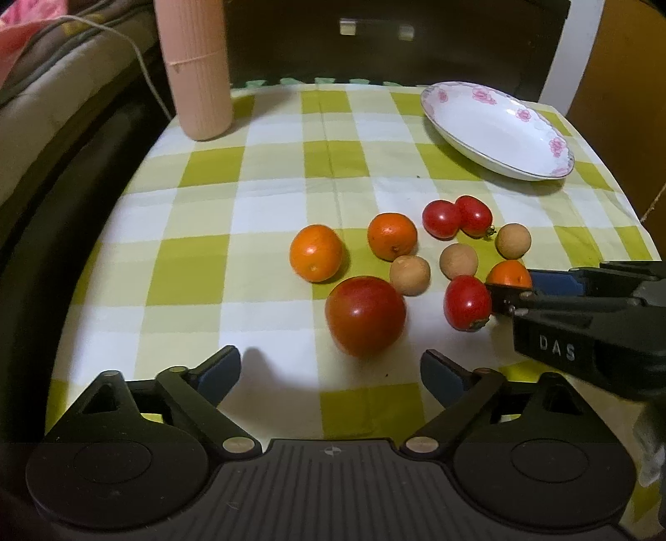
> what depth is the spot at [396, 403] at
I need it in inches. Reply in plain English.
The spot at [396, 403] sits 6.2 in from the camera.
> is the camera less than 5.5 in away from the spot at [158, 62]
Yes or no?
no
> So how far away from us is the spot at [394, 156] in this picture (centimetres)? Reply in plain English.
The estimated depth of the spot at [394, 156] from the camera is 26.9 cm.
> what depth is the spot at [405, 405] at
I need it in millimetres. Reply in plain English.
The spot at [405, 405] has a depth from the camera of 157 mm.
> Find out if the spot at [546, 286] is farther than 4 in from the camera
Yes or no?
yes
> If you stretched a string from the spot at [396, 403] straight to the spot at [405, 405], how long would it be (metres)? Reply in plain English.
Measured point to point, the spot at [396, 403] and the spot at [405, 405] are 0.005 m apart.
